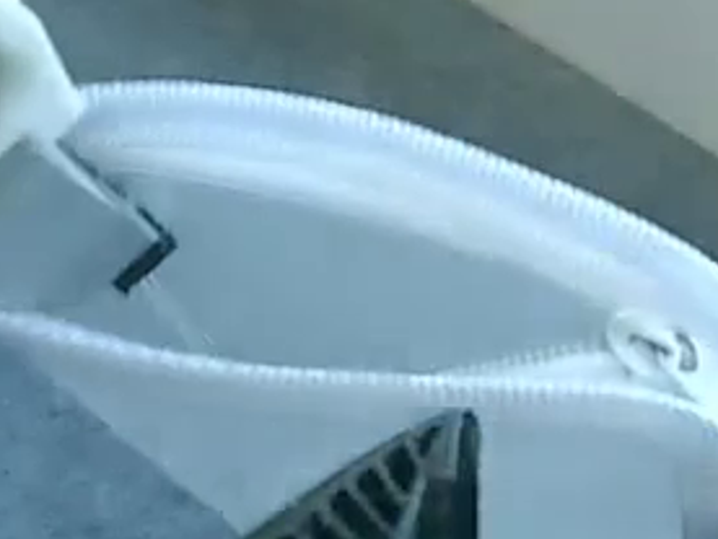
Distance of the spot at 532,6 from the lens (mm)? About 642 mm.
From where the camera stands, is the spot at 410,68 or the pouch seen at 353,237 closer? The pouch seen at 353,237.
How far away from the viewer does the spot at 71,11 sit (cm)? About 60 cm.
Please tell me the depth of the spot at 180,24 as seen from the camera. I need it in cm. About 61 cm.
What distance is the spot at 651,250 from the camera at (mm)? About 159 mm.
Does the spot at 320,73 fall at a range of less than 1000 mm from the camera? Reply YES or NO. YES.
